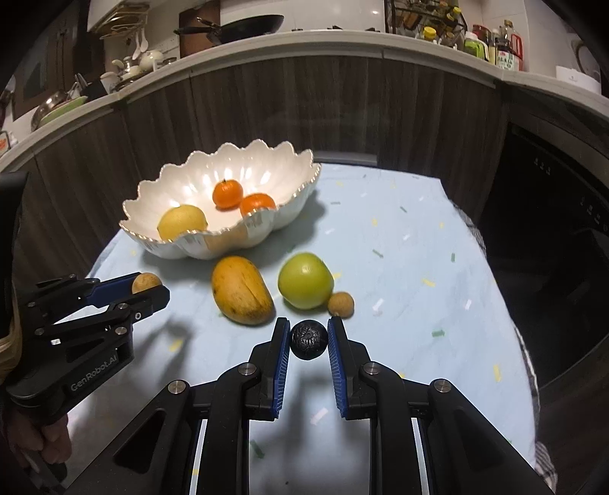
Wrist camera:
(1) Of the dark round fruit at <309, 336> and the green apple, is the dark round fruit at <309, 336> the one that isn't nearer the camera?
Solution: no
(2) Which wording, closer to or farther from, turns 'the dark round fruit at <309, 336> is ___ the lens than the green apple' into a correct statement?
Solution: closer to
